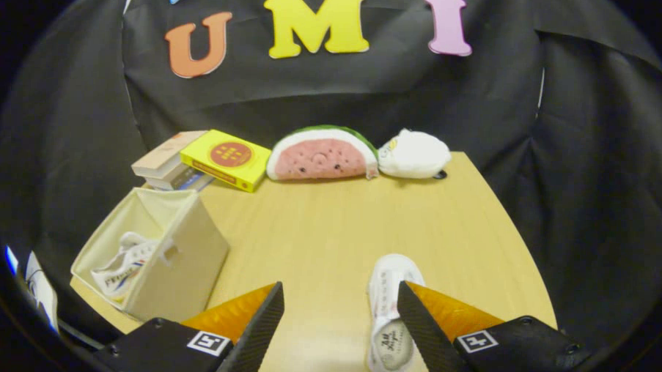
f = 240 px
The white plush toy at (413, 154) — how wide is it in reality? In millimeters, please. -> About 195 millimeters, judging by the image.
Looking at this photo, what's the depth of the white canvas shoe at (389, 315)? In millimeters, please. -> 229 millimeters from the camera.
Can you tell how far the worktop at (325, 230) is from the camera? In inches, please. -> I'd say 19.0 inches.
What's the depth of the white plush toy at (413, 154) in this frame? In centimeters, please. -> Its depth is about 57.8 centimeters.
